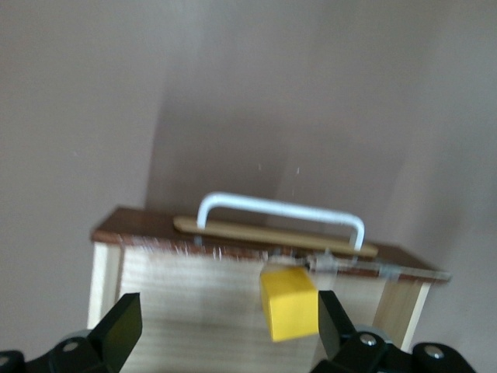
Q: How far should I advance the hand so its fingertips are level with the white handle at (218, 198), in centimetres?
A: The white handle at (218, 198): 11.1 centimetres.
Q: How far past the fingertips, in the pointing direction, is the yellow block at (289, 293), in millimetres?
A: Roughly 112 millimetres ahead of the tips.
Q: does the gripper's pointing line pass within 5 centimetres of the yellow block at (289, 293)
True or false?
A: False.
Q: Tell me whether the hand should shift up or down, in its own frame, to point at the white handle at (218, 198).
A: You'd move up.
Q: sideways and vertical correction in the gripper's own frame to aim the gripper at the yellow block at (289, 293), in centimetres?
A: Move the gripper 4.8 centimetres to the right and 5.3 centimetres down.
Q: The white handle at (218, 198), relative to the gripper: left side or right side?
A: left
